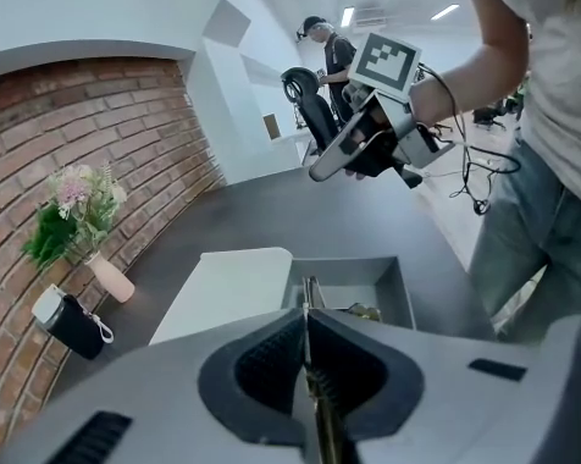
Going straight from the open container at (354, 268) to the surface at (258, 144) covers 1.052 meters.
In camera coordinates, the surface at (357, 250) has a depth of 0.284 meters.
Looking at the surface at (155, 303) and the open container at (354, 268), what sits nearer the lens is the open container at (354, 268).
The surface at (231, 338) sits 0.073 meters from the camera.
